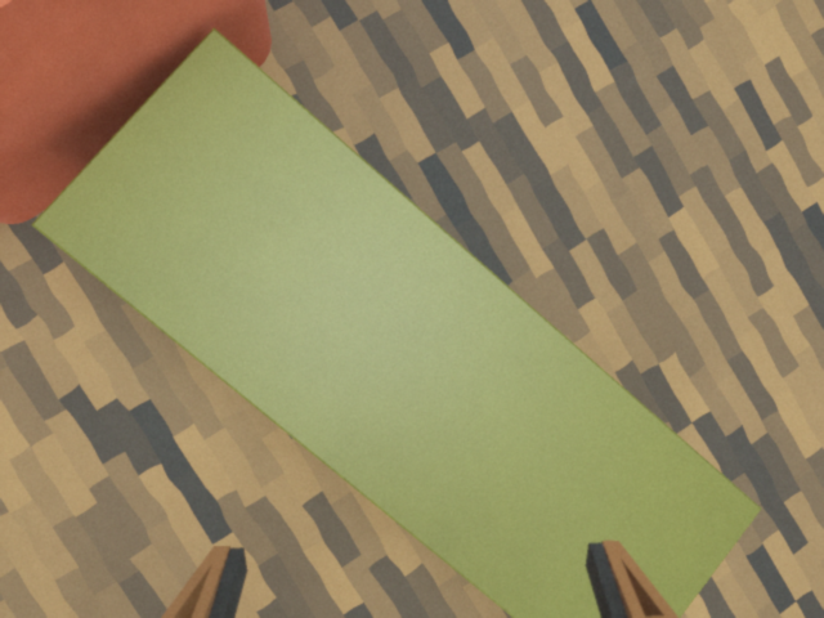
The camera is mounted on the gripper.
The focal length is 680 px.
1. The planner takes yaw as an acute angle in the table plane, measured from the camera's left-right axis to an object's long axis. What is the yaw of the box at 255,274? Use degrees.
40°
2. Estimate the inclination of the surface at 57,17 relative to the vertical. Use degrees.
0°
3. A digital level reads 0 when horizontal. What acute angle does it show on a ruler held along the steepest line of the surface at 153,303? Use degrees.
0°
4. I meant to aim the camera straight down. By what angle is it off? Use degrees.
8°
